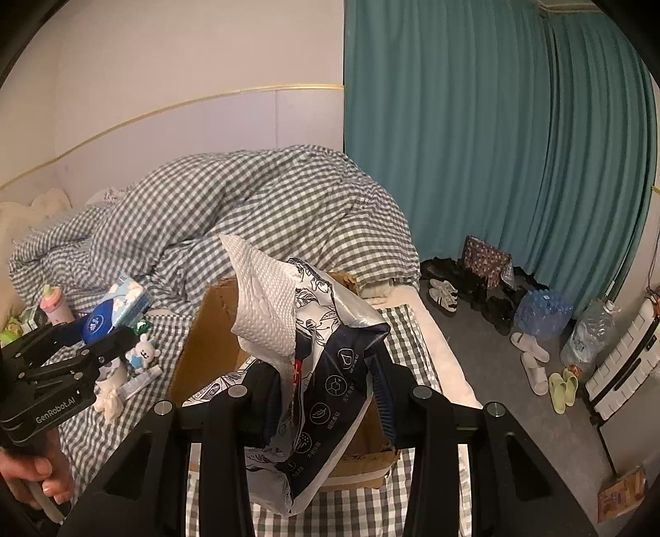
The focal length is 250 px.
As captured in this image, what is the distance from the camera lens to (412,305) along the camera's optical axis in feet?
1.74

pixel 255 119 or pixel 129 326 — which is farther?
pixel 255 119

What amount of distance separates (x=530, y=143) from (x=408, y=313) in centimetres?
175.5

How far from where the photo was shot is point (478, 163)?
1318mm

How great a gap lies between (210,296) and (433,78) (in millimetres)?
1509

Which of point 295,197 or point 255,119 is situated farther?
point 255,119

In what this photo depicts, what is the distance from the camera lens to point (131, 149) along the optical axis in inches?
39.39

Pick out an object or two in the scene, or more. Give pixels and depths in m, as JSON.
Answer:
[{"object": "box", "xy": [210, 343], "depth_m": 0.336}, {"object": "crumpled printed bag", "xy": [330, 371], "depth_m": 0.109}]

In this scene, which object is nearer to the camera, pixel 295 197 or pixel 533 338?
pixel 295 197

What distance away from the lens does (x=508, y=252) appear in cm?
167.5

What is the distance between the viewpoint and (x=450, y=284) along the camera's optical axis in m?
1.50

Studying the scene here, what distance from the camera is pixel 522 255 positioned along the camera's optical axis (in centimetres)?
167.7

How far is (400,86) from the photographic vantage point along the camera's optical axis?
40.90 inches

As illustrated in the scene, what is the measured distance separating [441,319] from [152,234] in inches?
54.74

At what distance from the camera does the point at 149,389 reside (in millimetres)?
351

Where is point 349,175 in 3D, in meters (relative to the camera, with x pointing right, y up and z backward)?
(0.050, 0.259, -0.616)

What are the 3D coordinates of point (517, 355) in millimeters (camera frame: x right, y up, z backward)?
(1030, -429, -1075)

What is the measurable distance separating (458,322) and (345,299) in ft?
4.65
